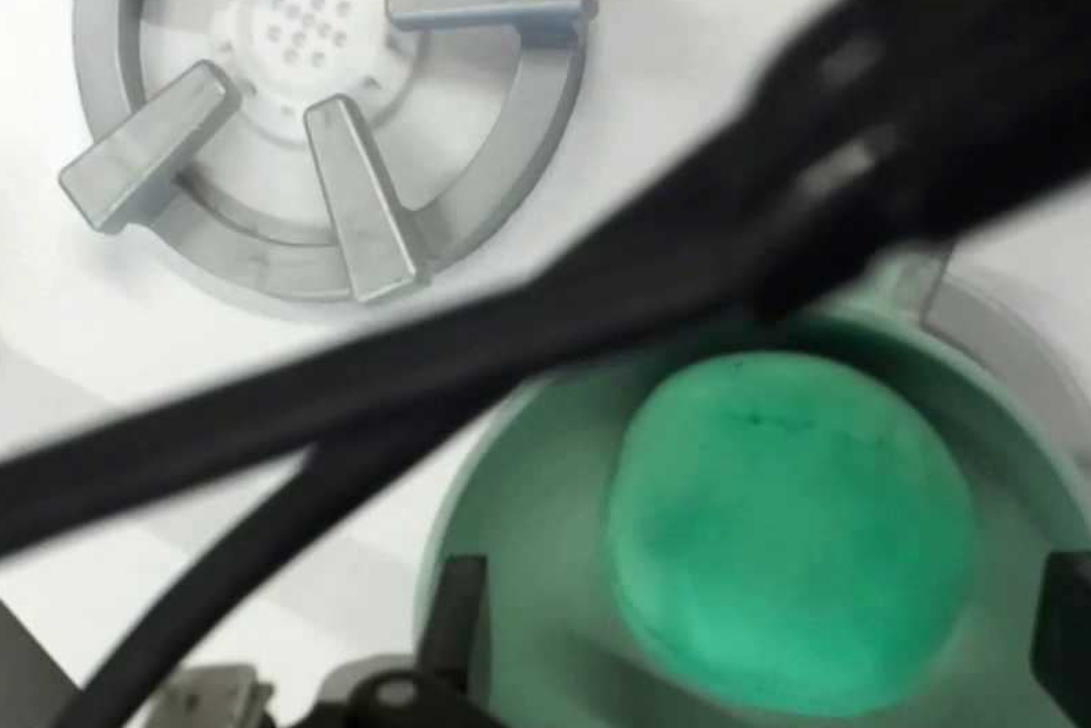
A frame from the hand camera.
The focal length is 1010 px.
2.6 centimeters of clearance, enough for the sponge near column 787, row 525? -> no
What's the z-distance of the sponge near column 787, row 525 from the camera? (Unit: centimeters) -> That's 15.3 centimeters.
